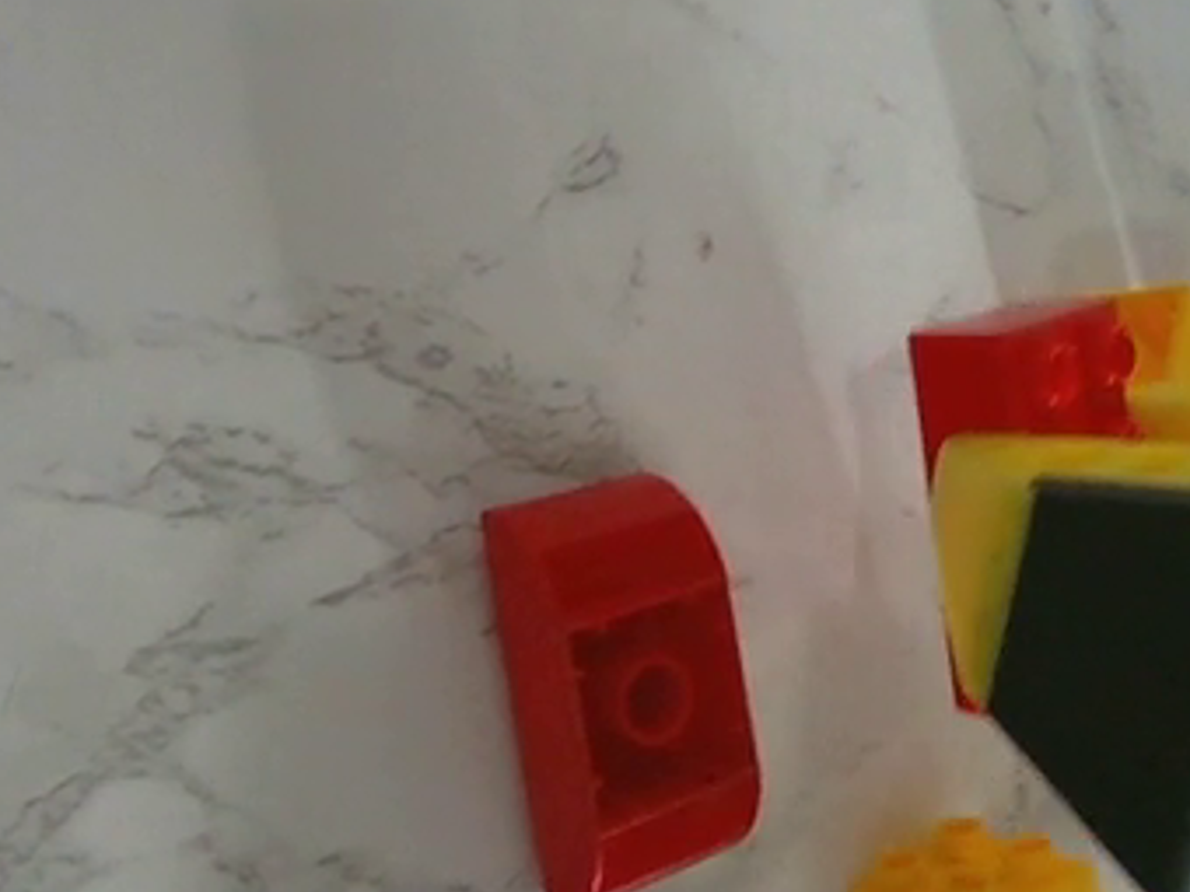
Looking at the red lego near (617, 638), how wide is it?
Something like 3.6 centimeters.
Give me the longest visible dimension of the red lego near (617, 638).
I'd guess 5.9 centimeters.
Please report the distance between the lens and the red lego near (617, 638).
About 20.5 centimeters.
